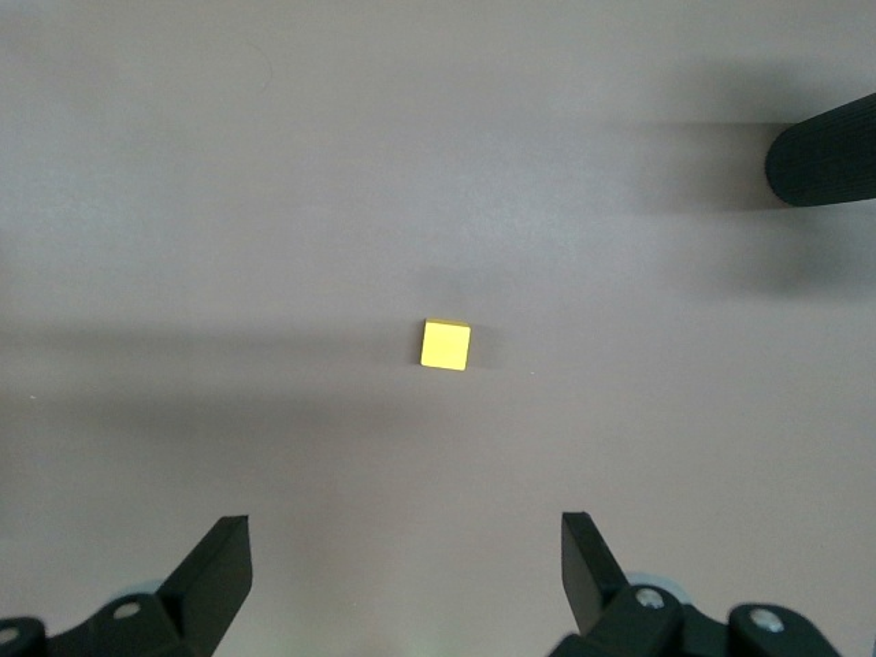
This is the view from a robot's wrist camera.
> How wide is the block from the gripper's point of view in m? A rough figure will do.
0.05 meters
> Quick one: depth of the block in m? A rough figure will do.
0.59 meters
